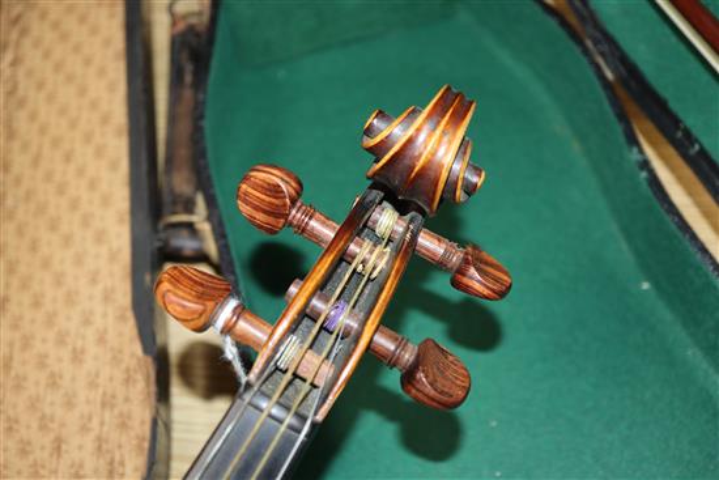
[request] Q: distance between the spot at pixel (89, 171) and the scroll volute at (425, 151)? No need to be exact.
[reply] The distance is about 0.23 meters.
[request] which one is more distant the scroll volute at (425, 151) or the spot at pixel (42, 249)
[reply] The farther one is the spot at pixel (42, 249).
[request] depth of the spot at pixel (89, 171)
No need to be exact.
[reply] Somewhere near 0.56 meters.
[request] How far off is the spot at pixel (455, 171) from whoever took this picture? No need to be exact.
[reply] Looks like 0.40 meters.
[request] Please tell me the depth of the spot at pixel (369, 254) as seen from the camera. No need to be exact.
[reply] Around 0.41 meters.
